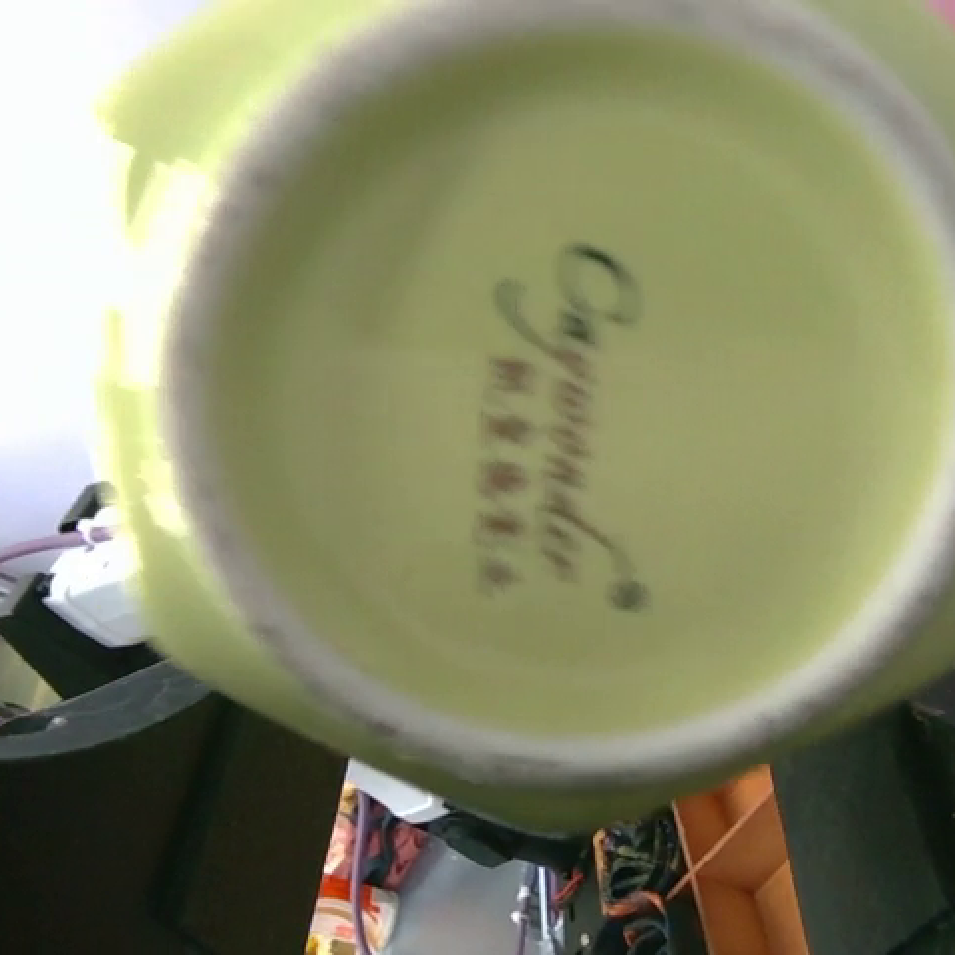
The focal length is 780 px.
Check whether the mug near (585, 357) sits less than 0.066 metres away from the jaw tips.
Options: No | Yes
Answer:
No
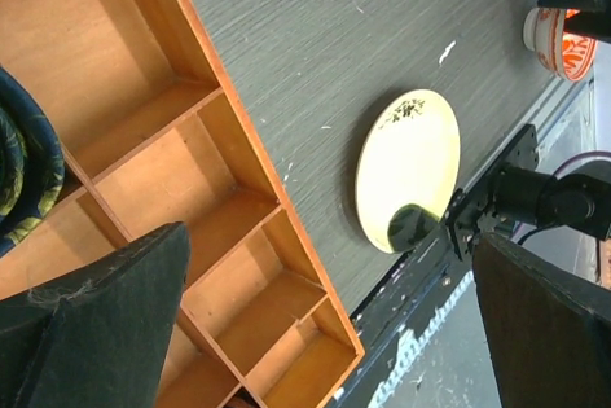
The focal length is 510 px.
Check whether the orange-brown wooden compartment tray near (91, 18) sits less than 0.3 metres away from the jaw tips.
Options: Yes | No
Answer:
Yes
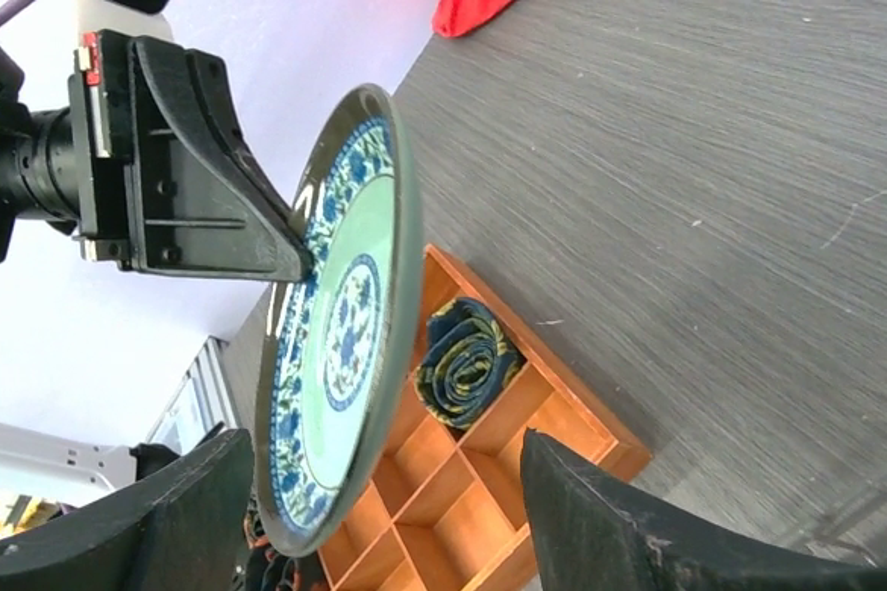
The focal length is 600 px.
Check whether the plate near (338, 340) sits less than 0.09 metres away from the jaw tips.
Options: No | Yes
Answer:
Yes
